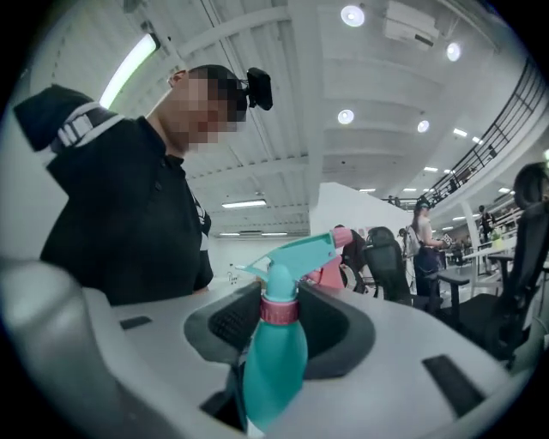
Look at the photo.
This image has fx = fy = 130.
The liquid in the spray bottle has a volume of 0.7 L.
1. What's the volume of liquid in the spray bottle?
0.7 L of liquid
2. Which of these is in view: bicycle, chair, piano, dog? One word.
Chair
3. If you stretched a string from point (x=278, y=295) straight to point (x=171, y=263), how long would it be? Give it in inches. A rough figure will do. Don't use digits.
Twelve inches
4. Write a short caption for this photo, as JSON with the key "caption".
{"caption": "A teal spray bottle held by a gripper in a bright workspace, with a person standing nearby"}
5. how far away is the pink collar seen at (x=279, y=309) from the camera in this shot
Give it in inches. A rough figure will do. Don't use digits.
Three inches
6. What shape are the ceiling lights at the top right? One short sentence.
The ceiling lights at the top right are round.
